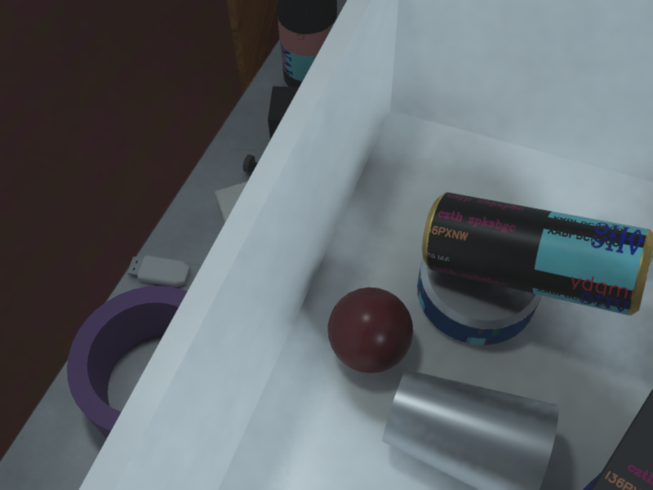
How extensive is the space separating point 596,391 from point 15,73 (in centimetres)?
137.8

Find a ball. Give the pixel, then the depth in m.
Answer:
[370,330], 0.465 m

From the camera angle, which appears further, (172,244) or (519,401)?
(172,244)

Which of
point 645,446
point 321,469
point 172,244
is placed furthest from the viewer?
point 172,244

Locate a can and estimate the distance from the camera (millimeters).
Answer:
[539, 251], 443 millimeters

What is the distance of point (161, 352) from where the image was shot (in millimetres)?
338

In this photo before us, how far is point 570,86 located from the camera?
540 millimetres

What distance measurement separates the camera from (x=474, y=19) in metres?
0.52

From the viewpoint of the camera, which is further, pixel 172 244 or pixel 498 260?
pixel 172 244

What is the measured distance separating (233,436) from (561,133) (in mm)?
339

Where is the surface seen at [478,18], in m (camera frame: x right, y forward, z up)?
(0.107, 0.521, 0.159)

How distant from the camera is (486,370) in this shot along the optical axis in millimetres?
507

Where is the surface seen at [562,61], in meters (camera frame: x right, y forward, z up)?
(0.167, 0.524, 0.130)

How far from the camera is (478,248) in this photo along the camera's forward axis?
18.03 inches

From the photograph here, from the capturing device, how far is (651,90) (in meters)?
0.52

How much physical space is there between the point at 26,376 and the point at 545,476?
927 millimetres

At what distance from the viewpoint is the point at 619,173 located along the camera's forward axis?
23.32 inches

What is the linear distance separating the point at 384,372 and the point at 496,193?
177 millimetres

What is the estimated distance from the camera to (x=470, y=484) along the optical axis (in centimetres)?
43.7
